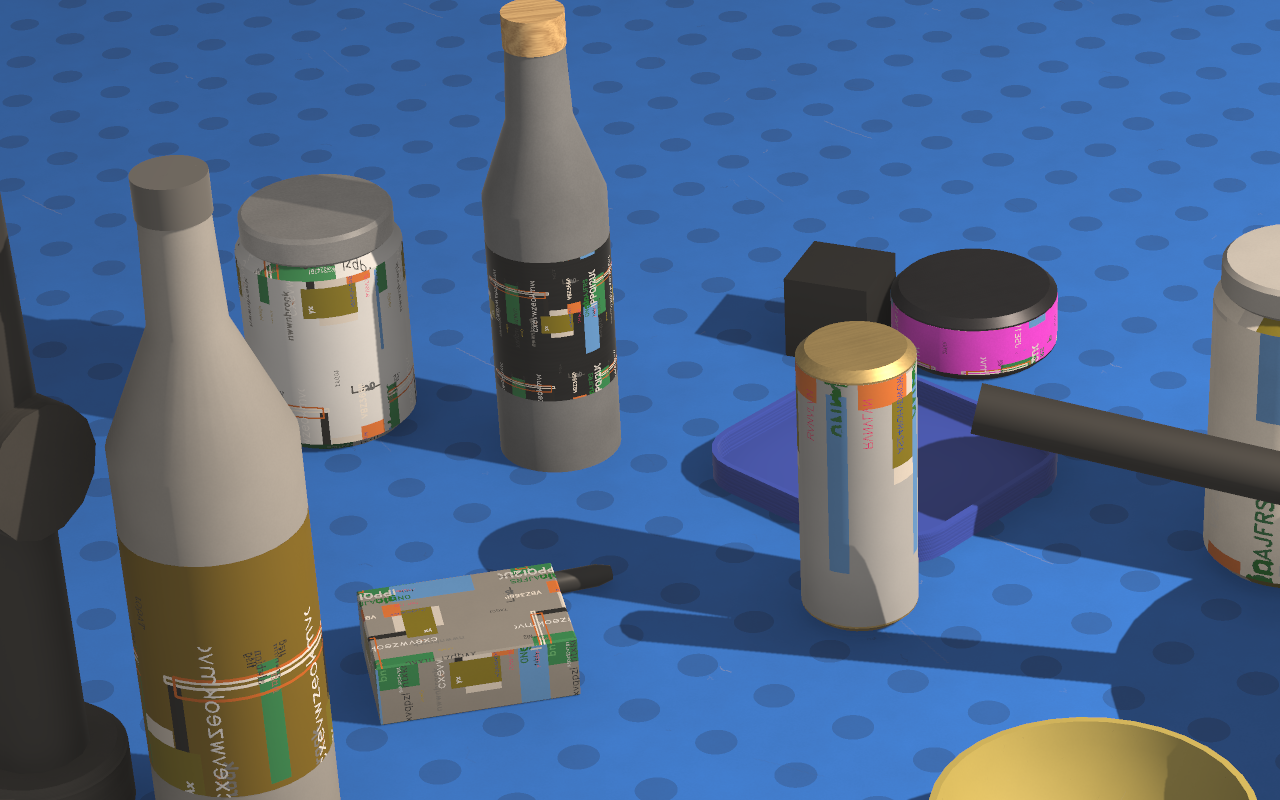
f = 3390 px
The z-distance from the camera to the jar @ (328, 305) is 1.64m.
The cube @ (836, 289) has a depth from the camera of 1.71m.
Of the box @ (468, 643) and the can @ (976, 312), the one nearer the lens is the box.
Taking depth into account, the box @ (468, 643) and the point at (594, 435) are 0.21m apart.
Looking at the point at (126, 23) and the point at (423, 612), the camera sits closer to the point at (423, 612).
